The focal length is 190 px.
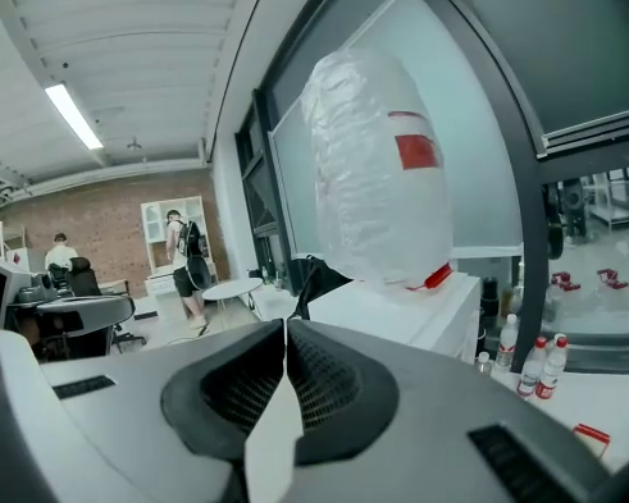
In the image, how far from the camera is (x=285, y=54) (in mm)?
1249

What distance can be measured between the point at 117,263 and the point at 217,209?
7.177 ft

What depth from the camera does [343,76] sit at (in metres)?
0.283

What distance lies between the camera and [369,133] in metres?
0.300

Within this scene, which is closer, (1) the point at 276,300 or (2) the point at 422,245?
(2) the point at 422,245

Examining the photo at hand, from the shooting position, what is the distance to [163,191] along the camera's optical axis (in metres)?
2.823

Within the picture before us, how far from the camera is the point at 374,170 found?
312 mm

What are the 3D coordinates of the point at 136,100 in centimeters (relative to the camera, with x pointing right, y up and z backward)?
(-217.6, 183.9, -131.7)

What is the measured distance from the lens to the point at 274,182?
6.136 ft

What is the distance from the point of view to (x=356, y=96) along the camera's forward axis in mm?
288

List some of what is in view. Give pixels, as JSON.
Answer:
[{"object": "person", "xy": [179, 266]}]

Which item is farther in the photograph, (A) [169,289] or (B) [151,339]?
(A) [169,289]

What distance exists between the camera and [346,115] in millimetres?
304

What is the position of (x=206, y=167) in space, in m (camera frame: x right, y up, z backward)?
(-2.094, 1.637, -3.167)

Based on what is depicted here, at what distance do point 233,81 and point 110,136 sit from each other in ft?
7.458

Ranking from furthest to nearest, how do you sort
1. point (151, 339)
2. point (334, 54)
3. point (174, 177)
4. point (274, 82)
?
point (174, 177), point (151, 339), point (274, 82), point (334, 54)

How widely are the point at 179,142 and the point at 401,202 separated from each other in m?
3.918

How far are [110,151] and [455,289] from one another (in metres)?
4.458
